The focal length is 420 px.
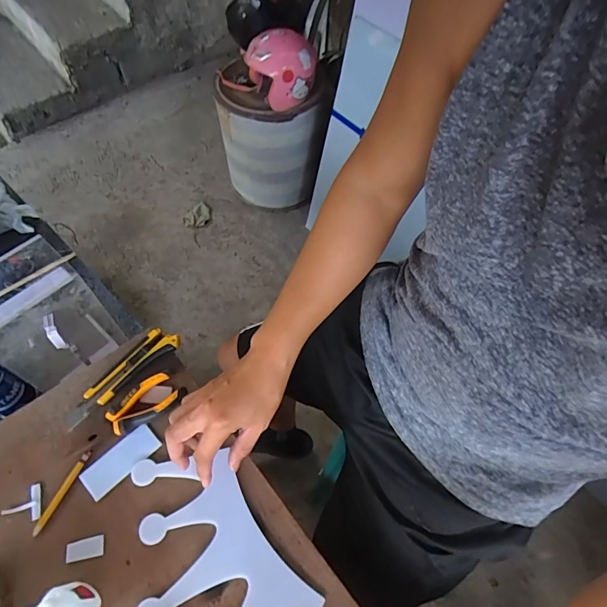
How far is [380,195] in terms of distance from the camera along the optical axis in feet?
1.454

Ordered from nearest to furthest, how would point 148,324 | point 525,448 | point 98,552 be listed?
1. point 525,448
2. point 98,552
3. point 148,324

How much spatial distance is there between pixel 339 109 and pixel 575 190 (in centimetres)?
126.0

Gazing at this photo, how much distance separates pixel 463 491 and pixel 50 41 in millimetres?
2231

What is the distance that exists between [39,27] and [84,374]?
183.2 cm

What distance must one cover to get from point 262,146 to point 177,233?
18.96 inches

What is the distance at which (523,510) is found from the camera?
1.513 ft

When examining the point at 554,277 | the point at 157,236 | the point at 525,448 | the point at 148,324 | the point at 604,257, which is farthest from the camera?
the point at 157,236

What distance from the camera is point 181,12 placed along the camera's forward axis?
2.071m

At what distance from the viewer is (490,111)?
0.274m

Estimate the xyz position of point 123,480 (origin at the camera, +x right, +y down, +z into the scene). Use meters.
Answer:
(-0.215, 0.211, 0.502)

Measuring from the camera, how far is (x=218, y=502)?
0.484 meters

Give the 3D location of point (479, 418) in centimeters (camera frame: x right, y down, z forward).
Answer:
(15.9, 10.4, 38.1)

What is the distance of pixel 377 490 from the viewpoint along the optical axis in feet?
1.702

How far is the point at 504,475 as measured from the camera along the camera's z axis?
44.1cm

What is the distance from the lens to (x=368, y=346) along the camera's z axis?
54.1 centimetres

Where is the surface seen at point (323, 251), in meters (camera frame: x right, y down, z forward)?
(0.023, -0.060, 0.481)

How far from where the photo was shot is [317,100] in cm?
147.5

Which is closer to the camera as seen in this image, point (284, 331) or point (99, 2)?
point (284, 331)

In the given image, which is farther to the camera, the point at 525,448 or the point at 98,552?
the point at 98,552

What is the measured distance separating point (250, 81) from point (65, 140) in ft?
3.226

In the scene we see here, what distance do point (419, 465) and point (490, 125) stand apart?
36.7 centimetres

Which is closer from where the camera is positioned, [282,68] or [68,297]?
[68,297]
